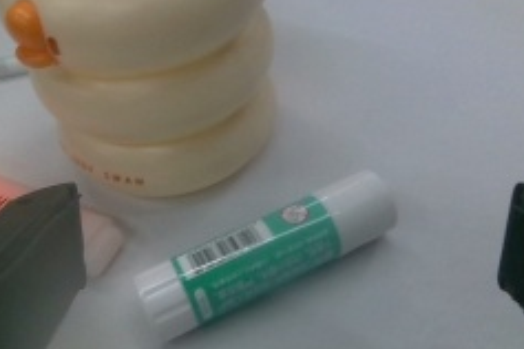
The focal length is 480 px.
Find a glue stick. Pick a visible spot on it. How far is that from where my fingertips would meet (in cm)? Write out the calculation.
Where the fingertips would meet: at (284, 208), depth ≈ 11.2 cm
Glue stick: at (266, 248), depth ≈ 16.2 cm
Ahead = object depth - fingertip depth = 16.2 - 11.2 = 5.0 cm
Right of the fingertips ≈ -0.2 cm
Down from the fingertips ≈ 1.7 cm
Straight-line distance = √(ahead² + right² + down²) = √(5.0² + (-0.2)² + 1.7²) = 5.3 cm
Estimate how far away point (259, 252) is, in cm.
16.2
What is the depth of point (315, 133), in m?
0.232
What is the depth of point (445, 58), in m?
0.266
